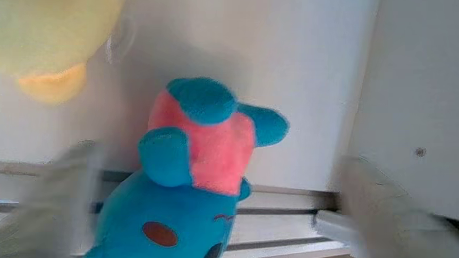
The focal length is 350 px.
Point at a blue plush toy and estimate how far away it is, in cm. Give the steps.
Pixel: (168, 212)
Edges: (128, 178), (230, 230)
Apparent size = √((230 − 128)² + (230 − 178)²) = 114 px
Physical size ≈ 8.1 cm
Depth = focal length × physical size / apparent size = 350 × 8.1 / 114 = 24.9 cm
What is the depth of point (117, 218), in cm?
22.5
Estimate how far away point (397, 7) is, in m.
0.430
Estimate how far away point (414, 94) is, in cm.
41.0
